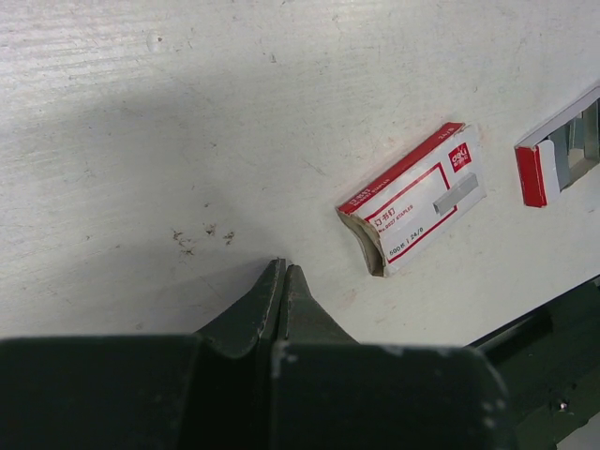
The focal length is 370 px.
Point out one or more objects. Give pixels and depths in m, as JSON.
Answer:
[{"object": "red-and-white staple box sleeve", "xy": [412, 201], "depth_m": 0.157}]

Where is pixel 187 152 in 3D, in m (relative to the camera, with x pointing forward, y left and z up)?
(0.124, 0.037, 0.026)

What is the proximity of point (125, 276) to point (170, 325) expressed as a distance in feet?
0.087

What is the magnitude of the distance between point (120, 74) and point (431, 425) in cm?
12.0

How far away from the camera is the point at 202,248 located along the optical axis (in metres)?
0.136

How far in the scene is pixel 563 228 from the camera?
22.9cm

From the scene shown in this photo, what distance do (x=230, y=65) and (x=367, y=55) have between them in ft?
0.178

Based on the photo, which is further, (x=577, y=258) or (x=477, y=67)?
(x=577, y=258)

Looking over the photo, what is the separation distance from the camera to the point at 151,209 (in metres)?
0.125

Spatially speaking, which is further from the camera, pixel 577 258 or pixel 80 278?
pixel 577 258

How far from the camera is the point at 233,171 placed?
0.436ft

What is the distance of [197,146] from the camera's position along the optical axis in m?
0.125

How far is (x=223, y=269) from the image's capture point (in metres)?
0.142

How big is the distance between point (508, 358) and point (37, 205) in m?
0.279

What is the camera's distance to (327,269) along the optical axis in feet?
0.533

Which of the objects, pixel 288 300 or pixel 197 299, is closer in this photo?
pixel 288 300

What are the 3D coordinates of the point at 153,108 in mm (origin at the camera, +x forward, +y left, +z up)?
(116, 46, 38)

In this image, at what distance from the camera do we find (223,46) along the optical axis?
119 mm
